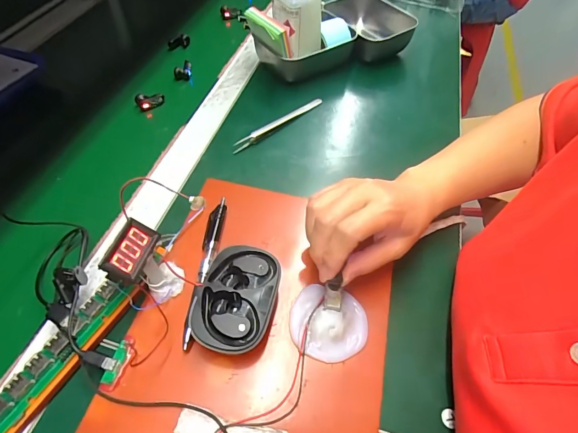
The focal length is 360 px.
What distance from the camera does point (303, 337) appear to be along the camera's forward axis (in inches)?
11.33

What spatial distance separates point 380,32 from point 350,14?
0.06 m

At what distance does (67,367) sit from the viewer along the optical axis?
27.3 centimetres

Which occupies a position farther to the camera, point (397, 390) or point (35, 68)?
point (35, 68)

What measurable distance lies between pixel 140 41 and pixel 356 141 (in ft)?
3.10

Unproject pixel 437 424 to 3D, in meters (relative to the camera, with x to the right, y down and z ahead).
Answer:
(0.110, 0.155, 0.274)

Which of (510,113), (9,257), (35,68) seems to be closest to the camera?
(9,257)

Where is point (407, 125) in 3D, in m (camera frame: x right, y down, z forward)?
(0.155, -0.119, 0.478)

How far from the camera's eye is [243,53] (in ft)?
1.84

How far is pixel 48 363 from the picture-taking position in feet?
0.89

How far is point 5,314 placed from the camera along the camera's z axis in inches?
12.27

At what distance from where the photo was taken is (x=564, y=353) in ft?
0.67

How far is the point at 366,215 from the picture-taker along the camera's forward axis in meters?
0.27

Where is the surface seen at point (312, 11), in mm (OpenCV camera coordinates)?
(29, -260, 461)

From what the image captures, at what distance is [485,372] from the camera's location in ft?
0.74

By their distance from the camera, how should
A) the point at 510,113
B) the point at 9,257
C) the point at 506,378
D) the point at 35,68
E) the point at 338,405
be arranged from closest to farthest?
1. the point at 506,378
2. the point at 338,405
3. the point at 9,257
4. the point at 510,113
5. the point at 35,68

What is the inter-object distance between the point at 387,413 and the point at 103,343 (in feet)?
0.76

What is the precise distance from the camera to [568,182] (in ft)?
0.81

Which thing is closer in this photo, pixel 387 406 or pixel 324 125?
pixel 387 406

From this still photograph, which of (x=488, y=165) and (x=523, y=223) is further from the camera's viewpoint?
(x=488, y=165)

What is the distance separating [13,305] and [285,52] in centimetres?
40.4

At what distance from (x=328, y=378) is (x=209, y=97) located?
0.39 meters

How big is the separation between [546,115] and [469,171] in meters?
0.09
